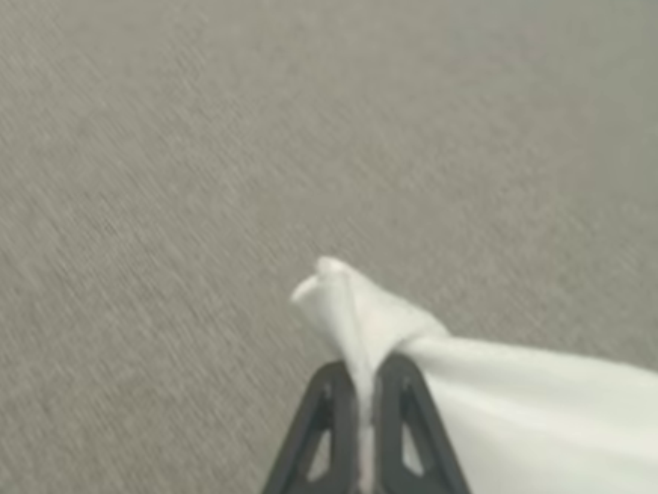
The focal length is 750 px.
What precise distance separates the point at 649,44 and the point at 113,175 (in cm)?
21.7

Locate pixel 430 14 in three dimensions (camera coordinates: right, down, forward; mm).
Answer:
(42, -95, 314)

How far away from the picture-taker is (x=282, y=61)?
0.284 m

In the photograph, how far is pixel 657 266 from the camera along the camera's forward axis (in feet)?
0.684

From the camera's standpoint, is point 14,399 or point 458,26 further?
point 458,26

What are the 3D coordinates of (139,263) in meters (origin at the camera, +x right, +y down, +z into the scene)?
(-0.053, 0.005, 0.211)

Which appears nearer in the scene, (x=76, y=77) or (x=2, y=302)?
(x=2, y=302)

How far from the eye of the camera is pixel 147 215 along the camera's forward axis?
0.225 meters

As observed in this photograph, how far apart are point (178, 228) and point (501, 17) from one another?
17.3 cm

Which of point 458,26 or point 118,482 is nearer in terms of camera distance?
point 118,482

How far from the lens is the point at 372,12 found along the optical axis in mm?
312

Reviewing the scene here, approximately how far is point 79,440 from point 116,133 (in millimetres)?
116

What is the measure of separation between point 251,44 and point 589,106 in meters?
0.128

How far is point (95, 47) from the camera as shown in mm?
292

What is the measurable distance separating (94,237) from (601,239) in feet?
0.484

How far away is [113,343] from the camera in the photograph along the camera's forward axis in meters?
0.192

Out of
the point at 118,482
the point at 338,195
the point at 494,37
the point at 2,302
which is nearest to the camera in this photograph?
the point at 118,482

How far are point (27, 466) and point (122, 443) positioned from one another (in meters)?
0.022

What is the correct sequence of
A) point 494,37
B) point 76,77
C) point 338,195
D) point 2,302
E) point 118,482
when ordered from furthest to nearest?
point 494,37
point 76,77
point 338,195
point 2,302
point 118,482

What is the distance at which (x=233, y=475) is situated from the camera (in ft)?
0.540

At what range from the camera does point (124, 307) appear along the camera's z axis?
200 mm

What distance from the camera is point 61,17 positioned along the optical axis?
0.311 meters

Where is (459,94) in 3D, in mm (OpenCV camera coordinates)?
(47, -54, 270)
